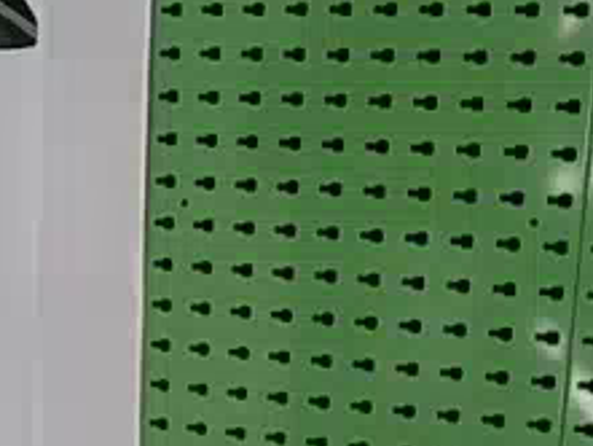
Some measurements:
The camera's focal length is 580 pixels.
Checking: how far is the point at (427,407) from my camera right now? It's 646mm away.
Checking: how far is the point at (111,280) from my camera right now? It's 638mm away.
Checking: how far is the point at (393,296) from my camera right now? It's 652mm away.
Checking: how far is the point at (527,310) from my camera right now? It's 623mm away.
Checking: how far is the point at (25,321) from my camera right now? It's 498mm away.
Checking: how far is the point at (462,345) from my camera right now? It's 637mm away.
